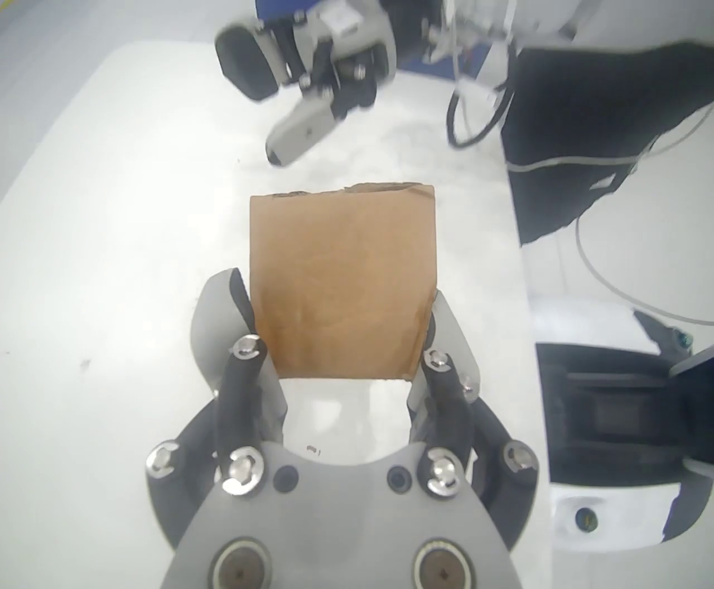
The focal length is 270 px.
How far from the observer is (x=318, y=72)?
153 mm

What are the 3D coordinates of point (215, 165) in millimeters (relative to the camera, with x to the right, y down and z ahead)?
(-151, -149, 301)

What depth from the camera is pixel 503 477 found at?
2.63 inches

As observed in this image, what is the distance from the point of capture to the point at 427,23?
170 mm

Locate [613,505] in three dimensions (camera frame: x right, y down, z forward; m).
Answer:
(0.554, 0.437, 0.486)

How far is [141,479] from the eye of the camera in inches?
7.57

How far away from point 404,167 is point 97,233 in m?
0.347

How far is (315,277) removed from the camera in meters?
0.106

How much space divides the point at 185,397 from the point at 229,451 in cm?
19.2

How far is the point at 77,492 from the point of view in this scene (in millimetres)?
183

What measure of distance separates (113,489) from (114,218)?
249 mm

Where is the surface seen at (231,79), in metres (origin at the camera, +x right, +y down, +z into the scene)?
(-0.093, -0.174, 0.206)

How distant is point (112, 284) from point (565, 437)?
0.890m

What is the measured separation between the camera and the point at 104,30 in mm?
1439

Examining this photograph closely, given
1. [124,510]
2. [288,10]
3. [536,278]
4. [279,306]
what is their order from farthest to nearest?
[536,278]
[288,10]
[124,510]
[279,306]

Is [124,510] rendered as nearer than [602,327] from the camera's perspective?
Yes

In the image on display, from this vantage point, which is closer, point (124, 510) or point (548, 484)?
point (124, 510)

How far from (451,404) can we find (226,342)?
76mm

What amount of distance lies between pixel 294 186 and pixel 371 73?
0.161 meters

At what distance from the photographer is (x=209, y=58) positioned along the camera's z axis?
369 millimetres

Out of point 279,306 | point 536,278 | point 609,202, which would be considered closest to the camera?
point 279,306

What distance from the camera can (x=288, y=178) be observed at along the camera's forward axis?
304mm

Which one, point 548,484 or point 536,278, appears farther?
point 536,278
